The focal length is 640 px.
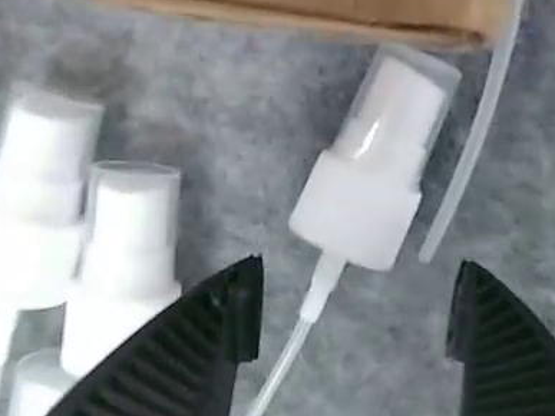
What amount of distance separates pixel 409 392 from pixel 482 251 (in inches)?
1.50

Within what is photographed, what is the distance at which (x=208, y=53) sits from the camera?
13.4 centimetres

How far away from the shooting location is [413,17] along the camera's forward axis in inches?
5.10

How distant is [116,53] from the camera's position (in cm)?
13.5

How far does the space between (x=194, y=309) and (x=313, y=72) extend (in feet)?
0.179

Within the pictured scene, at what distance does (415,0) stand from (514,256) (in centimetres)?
6.0

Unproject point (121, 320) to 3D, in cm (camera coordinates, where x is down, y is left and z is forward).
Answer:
(2.2, 3.1, 13.4)

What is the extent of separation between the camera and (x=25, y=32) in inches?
5.33

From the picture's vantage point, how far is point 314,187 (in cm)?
13.1

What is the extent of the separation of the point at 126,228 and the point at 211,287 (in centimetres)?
2.4

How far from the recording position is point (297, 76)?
0.442ft

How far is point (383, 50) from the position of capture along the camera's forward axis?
0.129m

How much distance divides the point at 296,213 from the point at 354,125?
22mm

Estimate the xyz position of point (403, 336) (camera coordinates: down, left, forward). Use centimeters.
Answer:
(3.0, -2.9, 14.9)

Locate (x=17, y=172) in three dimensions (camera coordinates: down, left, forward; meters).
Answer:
(-0.007, 0.050, 0.130)

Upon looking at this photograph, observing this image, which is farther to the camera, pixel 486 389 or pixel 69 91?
pixel 69 91

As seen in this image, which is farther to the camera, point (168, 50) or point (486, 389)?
point (168, 50)

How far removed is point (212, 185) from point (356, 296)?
0.134 feet

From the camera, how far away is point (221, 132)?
0.455ft

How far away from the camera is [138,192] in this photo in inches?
5.21
